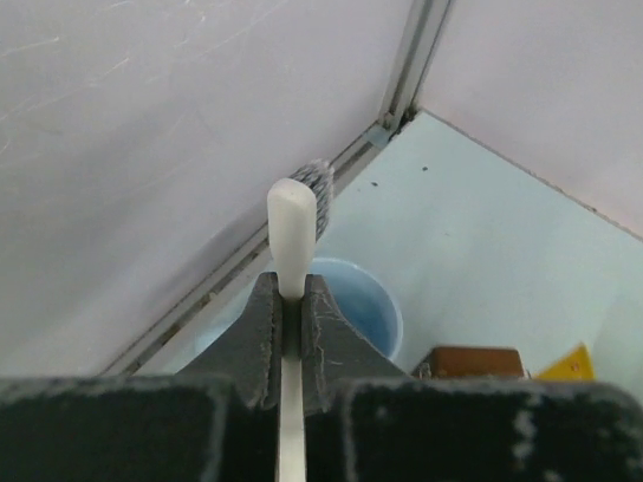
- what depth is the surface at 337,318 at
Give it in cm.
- 10.8 centimeters
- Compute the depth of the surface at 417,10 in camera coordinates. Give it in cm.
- 48.7 centimeters
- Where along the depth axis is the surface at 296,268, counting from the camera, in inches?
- 4.5 inches
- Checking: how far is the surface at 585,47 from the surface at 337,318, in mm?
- 442 millimeters
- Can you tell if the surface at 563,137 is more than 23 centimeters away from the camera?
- yes
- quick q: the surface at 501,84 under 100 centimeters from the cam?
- yes
